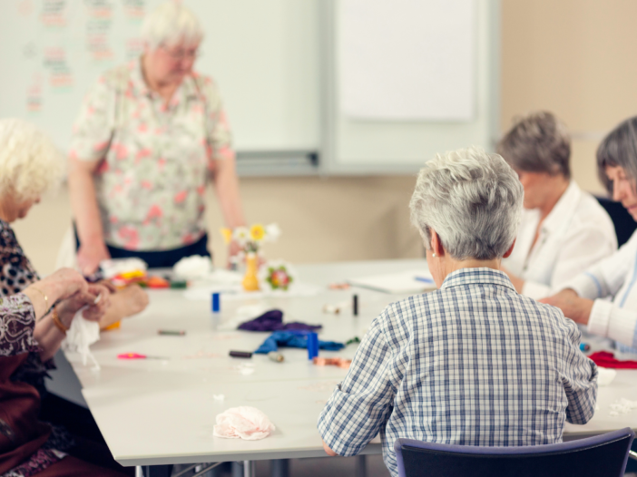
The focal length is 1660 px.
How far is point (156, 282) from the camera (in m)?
5.432
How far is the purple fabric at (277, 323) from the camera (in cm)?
479.6
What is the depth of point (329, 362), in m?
4.500
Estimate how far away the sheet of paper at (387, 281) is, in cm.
544.1
